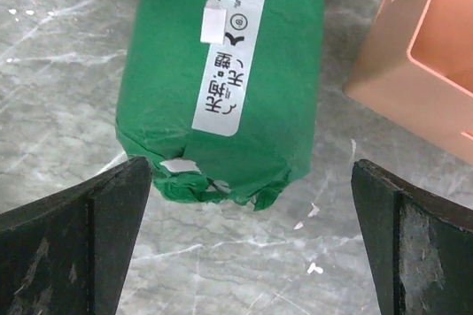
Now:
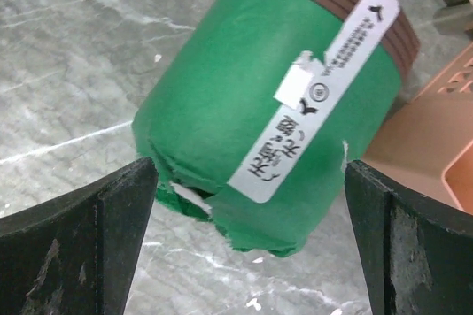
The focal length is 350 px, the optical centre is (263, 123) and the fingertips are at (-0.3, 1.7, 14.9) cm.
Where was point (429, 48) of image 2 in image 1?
out of view
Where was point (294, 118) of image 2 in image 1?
[226, 51]
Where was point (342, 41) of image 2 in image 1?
out of view
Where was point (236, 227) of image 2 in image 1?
[235, 179]
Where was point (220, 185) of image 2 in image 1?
[186, 133]
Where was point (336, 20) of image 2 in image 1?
out of view
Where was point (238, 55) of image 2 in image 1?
[159, 25]
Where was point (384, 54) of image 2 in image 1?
out of view
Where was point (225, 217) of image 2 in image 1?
[217, 169]
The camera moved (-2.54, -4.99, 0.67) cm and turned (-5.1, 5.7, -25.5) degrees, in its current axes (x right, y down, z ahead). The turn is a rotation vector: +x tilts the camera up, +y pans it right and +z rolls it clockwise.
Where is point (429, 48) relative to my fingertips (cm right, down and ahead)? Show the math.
Match in image 1: out of view, so can't triangulate
Estimated depth ≈ 29.6 cm
Right of the camera ≈ 14.2 cm
Down from the camera ≈ -6.4 cm
Offset = (right, down, depth) − fingertips = (14.2, -6.4, 29.6) − (-0.3, 1.7, 14.9) = (14.5, -8.1, 14.7) cm
Would closing now pinch that exact spot? no
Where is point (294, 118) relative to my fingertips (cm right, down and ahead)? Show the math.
Match in image 1: (226, 51)
Lens distortion: small
Corrected for the turn = (226, 51) rotated by (5.1, -5.7, 25.5) degrees = (233, 1)
Shift in y = 1 − 118 = -117 px
Pixels from centre = 1 − 123 = -122 px
Depth = (focal length × move down − pixels from centre × move ahead) / shift = (350 × (-4.99) − (-122) × 0.67) / (-117) = (-1746.5 − (-81.74)) / (-117) = -1664.76 / (-117) = 14.2 cm
Right of the camera = (x − centre x) × depth / focal length = (294 − 263) × 14.2 / 350 = 1.3 cm
Down from the camera = (y − centre y) × depth / focal length = (118 − 123) × 14.2 / 350 = -0.2 cm
Offset = (right, down, depth) − fingertips = (1.3, -0.2, 14.2) − (-0.3, 1.7, 14.9) = (1.6, -1.9, -0.7) cm
Would closing now pinch that exact spot? maybe
